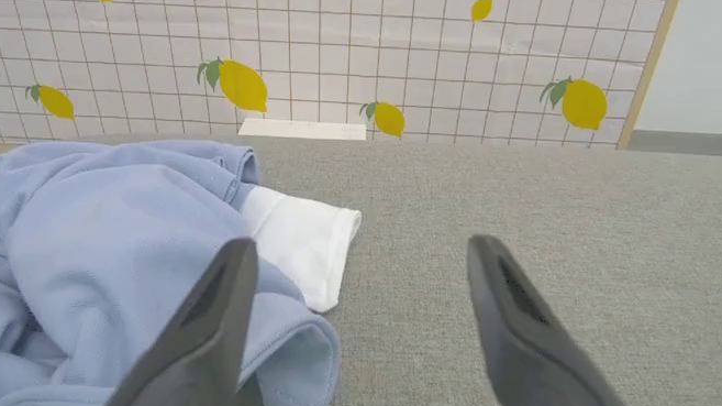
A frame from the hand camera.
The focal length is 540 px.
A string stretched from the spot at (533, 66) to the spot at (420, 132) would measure 20.0 cm.
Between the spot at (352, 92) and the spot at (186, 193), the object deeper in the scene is the spot at (352, 92).
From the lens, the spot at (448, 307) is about 26.4 cm away.
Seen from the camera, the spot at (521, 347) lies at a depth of 8.4 cm.
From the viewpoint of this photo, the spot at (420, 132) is 91.1 cm away.
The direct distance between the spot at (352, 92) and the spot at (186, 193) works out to 65.8 cm.
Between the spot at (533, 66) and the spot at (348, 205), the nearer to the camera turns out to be the spot at (348, 205).
